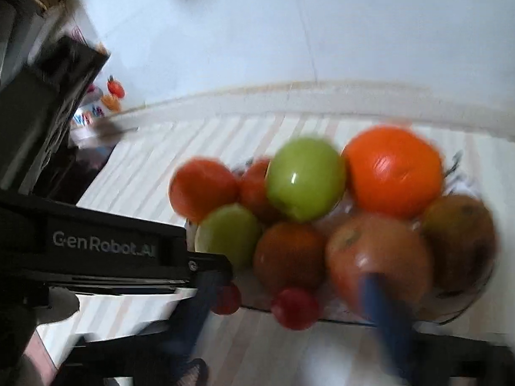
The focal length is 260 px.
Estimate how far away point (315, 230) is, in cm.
17.7
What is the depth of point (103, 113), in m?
0.52
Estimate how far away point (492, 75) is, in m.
0.20
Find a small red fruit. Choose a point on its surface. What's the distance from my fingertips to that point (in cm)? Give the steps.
Where the fingertips would meet: pixel (291, 280), depth ~ 12.9 cm
Small red fruit: pixel (295, 308), depth ~ 14.5 cm
Ahead = object depth - fingertip depth = 14.5 - 12.9 = 1.6 cm
Right of the fingertips ~ 0.3 cm
Down from the fingertips ~ 2.2 cm
Straight-line distance = sqrt(ahead**2 + right**2 + down**2) = sqrt(1.6**2 + 0.3**2 + 2.2**2) = 2.7 cm
